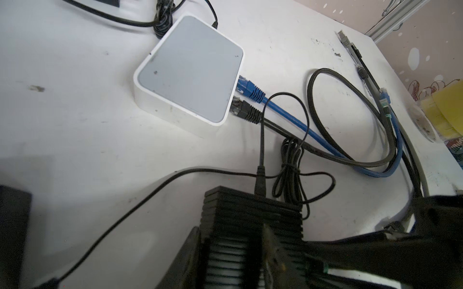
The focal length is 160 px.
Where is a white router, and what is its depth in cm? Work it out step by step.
Position in the image: (190, 72)
Opposite edges: (149, 54), (233, 94)
Size in the image = √((233 − 149)² + (94 − 54)²) = 93 px
Real size ≈ 7.0 cm
Distance = focal length × real size / size in the image = 160 × 7.0 / 93 = 12.0 cm
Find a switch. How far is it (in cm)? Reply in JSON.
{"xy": [250, 220], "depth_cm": 9.6}
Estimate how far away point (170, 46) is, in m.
0.13
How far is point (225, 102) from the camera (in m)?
0.13
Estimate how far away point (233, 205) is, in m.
0.10
